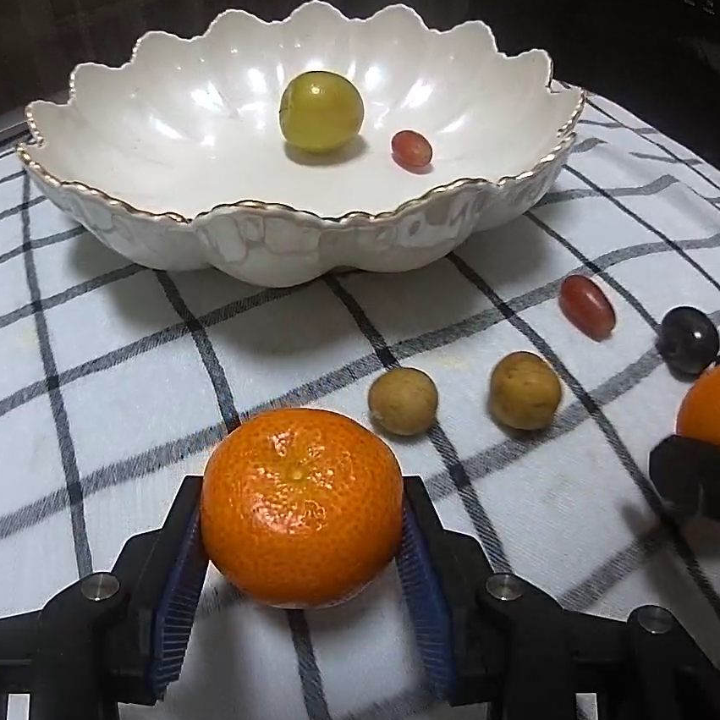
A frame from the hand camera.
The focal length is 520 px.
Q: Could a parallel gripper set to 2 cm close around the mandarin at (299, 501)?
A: no
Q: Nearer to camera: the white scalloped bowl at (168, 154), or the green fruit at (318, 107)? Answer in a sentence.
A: Between the green fruit at (318, 107) and the white scalloped bowl at (168, 154), the nearer to the camera turns out to be the green fruit.
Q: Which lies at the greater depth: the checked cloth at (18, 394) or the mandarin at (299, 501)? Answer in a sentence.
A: From the camera's viewpoint, the farther of the checked cloth at (18, 394) and the mandarin at (299, 501) is the checked cloth.
